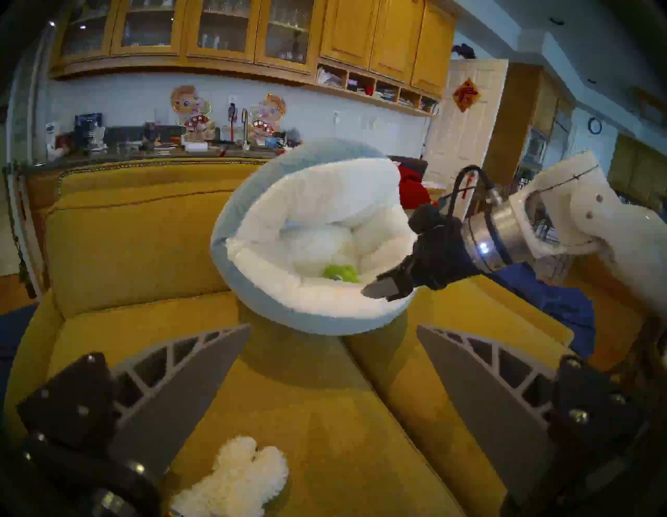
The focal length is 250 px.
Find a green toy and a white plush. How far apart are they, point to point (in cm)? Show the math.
Green toy: at (344, 273), depth ≈ 52.3 cm
White plush: at (337, 212), depth ≈ 51.7 cm
Offset in the image plane ≈ 12.6 cm
Depth offset = 52.3 - 51.7 = 0.6 cm
Distance = √(offset in the image plane² + depth offset²) = √(12.6² + 0.6²) = 12.6 cm
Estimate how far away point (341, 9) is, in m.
1.461
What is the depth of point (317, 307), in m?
0.391
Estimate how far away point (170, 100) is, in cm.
151.3
